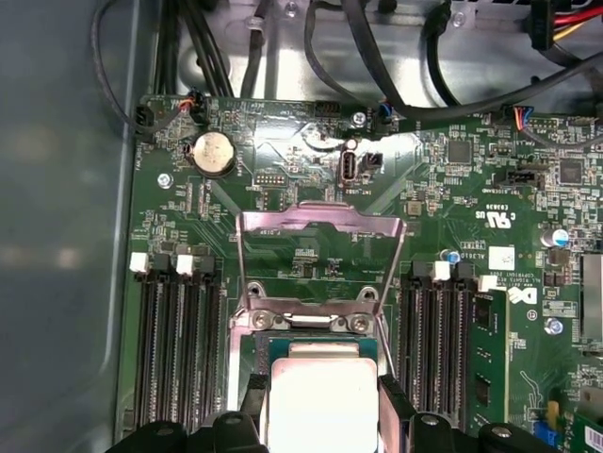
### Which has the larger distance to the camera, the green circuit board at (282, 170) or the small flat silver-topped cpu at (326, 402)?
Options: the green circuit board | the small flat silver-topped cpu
the green circuit board

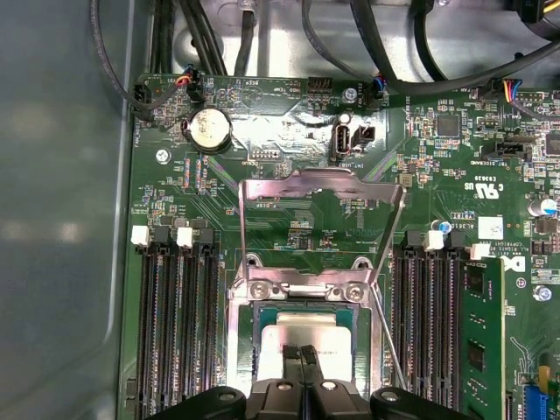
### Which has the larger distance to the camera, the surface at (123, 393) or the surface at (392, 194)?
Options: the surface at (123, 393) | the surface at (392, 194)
the surface at (123, 393)

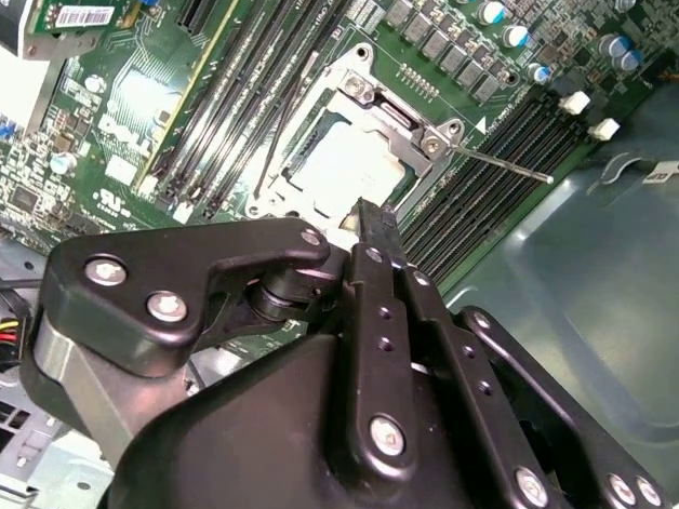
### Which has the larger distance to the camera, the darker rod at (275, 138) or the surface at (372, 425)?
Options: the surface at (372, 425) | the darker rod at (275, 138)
the darker rod at (275, 138)

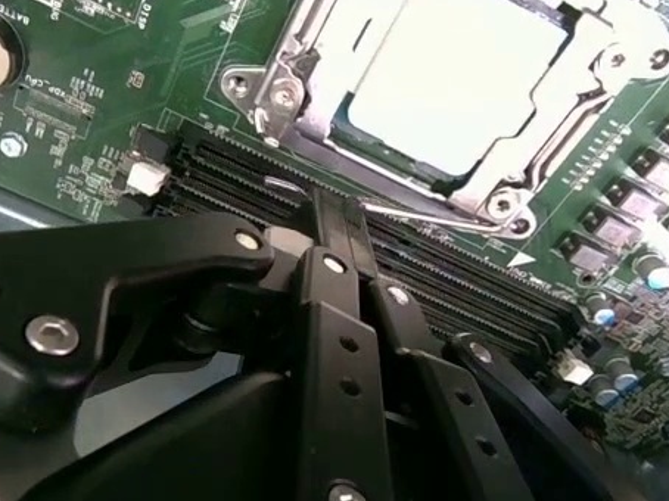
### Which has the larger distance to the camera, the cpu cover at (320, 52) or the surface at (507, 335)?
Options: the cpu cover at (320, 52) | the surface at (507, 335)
the surface at (507, 335)

